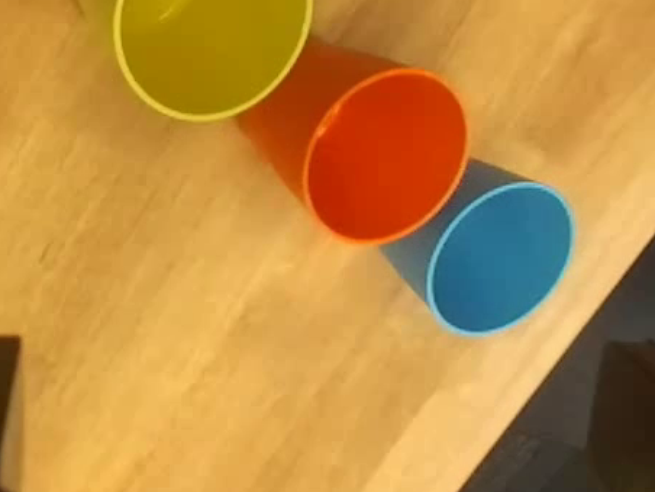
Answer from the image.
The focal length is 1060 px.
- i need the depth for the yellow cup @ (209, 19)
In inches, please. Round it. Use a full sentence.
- The camera is separated from the yellow cup @ (209, 19) by 17 inches.
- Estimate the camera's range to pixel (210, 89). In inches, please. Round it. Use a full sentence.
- The estimated depth of pixel (210, 89) from the camera is 16 inches.
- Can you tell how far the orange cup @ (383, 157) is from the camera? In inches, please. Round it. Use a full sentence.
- The scene depth at the orange cup @ (383, 157) is 20 inches.
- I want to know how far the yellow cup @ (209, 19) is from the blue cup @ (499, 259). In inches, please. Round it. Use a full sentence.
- The real-world distance between the yellow cup @ (209, 19) and the blue cup @ (499, 259) is approximately 8 inches.
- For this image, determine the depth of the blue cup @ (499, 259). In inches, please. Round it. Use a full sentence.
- The camera's distance to the blue cup @ (499, 259) comes out to 21 inches.
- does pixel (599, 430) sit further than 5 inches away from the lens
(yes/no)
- Yes.
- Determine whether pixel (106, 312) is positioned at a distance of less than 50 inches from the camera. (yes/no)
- Yes.
